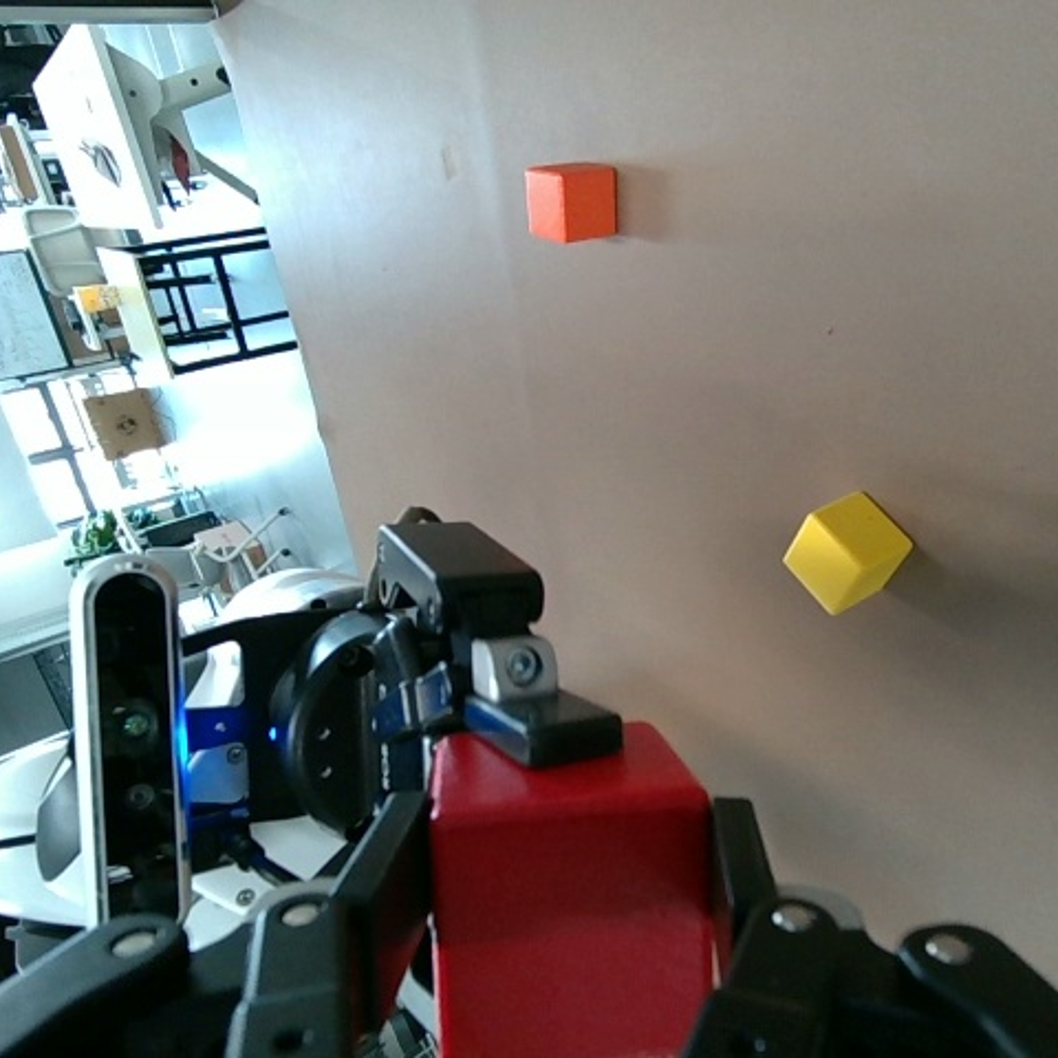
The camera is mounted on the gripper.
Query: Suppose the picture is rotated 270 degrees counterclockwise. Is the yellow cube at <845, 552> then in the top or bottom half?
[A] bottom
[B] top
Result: [A] bottom
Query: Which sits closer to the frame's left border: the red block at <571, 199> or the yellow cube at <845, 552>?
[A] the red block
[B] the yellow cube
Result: [A] the red block
